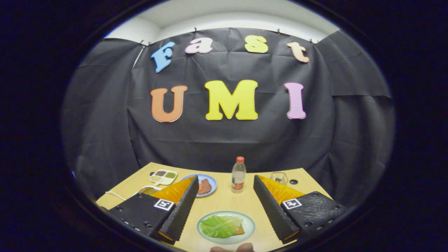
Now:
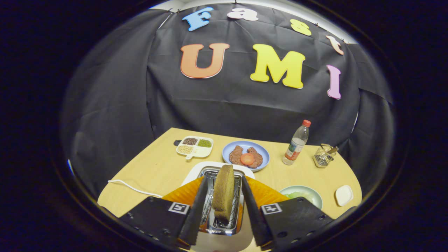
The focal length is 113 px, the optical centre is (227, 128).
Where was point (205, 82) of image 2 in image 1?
[171, 125]
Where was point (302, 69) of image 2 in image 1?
[255, 98]
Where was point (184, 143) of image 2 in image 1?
[156, 174]
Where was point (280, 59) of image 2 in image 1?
[231, 93]
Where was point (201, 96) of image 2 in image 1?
[169, 136]
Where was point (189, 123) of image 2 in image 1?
[164, 159]
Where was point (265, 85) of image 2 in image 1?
[220, 123]
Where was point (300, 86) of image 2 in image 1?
[254, 116]
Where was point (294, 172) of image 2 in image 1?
[238, 199]
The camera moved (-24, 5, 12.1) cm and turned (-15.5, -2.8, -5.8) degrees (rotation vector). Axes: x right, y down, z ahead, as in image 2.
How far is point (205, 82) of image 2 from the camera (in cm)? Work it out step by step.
Same point in image 1: (171, 125)
Lens distortion: too large to triangulate
Depth ≈ 65.3 cm
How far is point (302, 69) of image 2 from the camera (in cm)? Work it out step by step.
Same point in image 1: (255, 98)
Lens distortion: too large to triangulate
Depth ≈ 53.2 cm
